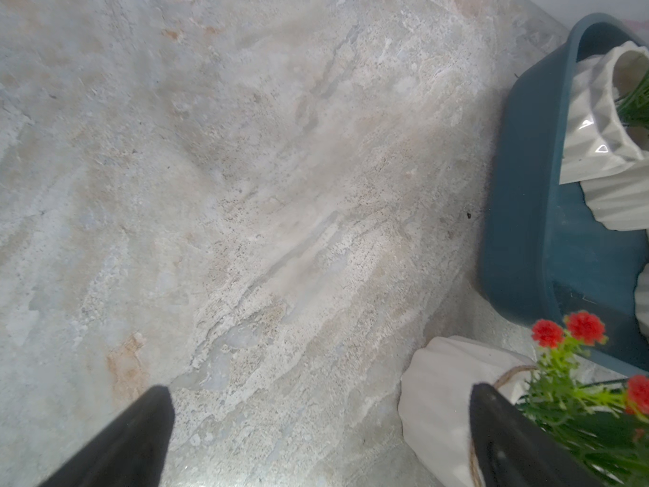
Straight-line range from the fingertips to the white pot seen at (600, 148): 27.3 cm.
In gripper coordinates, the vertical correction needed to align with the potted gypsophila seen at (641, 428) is 3.9 cm down.
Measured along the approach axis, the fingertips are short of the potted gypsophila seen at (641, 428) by 1.5 cm.
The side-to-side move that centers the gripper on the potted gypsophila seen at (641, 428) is 12.8 cm to the right.
